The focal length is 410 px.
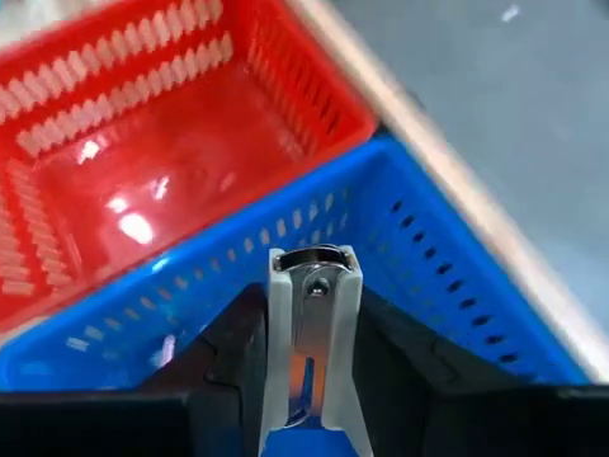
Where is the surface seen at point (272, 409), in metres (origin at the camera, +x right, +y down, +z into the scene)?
(-0.008, 0.042, 0.095)

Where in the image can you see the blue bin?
(454,298)

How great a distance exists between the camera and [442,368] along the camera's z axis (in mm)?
65

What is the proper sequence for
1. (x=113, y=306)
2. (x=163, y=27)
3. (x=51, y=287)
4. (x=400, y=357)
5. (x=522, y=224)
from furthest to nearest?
(x=522, y=224) > (x=163, y=27) > (x=51, y=287) > (x=113, y=306) > (x=400, y=357)

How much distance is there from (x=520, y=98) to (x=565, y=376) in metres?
1.15

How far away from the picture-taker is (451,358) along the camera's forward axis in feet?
0.22

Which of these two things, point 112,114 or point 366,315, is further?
point 112,114

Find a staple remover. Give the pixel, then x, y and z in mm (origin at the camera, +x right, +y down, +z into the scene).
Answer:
[311, 333], at (1, 23, 91)

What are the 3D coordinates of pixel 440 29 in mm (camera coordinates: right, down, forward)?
(376, -553, 1174)

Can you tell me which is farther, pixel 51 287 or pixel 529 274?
pixel 529 274

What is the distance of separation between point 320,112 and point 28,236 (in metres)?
0.13

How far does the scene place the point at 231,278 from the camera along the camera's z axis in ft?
0.52

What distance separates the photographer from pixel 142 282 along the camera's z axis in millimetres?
129

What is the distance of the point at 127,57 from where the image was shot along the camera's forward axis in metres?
0.19

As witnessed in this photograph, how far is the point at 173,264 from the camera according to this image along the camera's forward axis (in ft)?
0.43

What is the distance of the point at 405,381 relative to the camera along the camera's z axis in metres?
0.07

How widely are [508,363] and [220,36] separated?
0.623 feet

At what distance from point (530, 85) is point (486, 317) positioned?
117.6cm

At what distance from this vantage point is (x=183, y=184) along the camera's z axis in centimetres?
20.0
